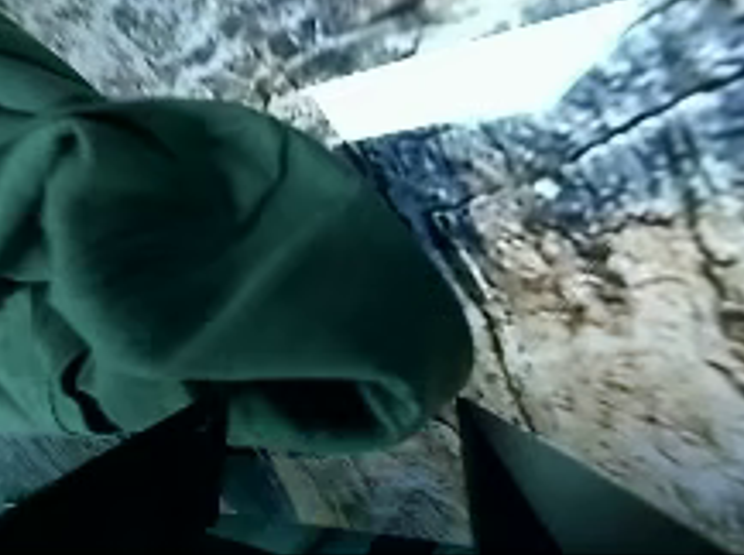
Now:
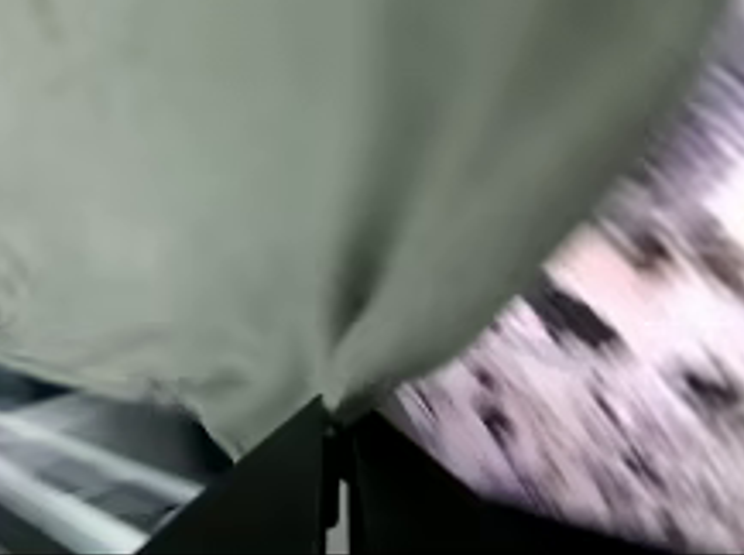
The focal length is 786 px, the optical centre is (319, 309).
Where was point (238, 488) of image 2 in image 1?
on the gripper
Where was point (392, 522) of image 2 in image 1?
on the gripper
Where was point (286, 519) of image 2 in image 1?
on the gripper
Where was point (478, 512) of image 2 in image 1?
on the gripper
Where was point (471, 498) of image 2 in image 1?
on the gripper
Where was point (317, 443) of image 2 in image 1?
on the gripper
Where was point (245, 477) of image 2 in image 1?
on the gripper
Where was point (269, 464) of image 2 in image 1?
on the gripper
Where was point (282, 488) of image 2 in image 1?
on the gripper
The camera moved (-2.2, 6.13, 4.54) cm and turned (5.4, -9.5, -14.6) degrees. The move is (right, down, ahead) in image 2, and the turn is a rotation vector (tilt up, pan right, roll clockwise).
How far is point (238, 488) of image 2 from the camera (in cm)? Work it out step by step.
Same point in image 1: it moves with the camera, so can't triangulate
Depth ≈ 14.4 cm
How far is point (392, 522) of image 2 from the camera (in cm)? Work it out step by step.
Same point in image 1: it moves with the camera, so can't triangulate
Depth ≈ 14.4 cm
